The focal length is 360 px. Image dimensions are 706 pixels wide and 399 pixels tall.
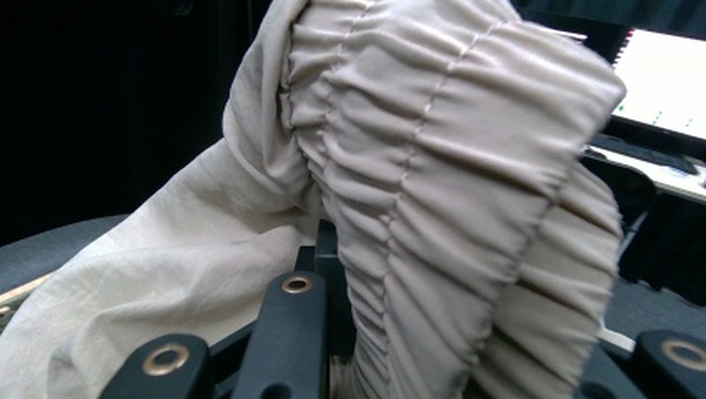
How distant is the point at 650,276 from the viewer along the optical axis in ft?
6.246

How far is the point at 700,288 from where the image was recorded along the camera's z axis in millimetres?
1828

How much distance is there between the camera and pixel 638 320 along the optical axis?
1.708m

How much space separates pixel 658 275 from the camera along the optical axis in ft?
6.186

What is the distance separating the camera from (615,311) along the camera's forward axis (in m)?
1.738

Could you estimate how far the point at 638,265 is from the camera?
1.902m
